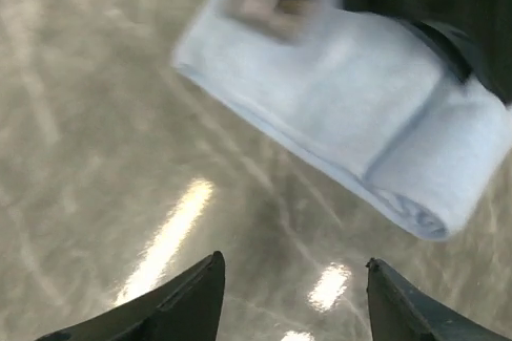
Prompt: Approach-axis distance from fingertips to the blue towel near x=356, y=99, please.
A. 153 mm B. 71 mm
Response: A.

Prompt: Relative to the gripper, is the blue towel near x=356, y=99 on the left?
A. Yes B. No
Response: B.

